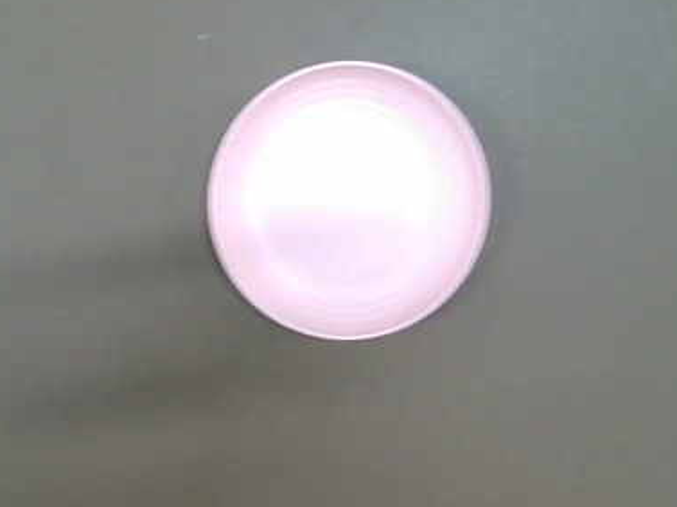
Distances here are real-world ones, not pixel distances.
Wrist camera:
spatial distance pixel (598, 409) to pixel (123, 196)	40.5 cm.
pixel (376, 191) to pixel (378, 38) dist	10.7 cm.
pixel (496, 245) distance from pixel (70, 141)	32.9 cm.
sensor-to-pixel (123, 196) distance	52.2 cm.
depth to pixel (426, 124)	50.8 cm.
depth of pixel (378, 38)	51.1 cm.
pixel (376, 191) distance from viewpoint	51.9 cm.
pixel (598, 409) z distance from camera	55.7 cm.
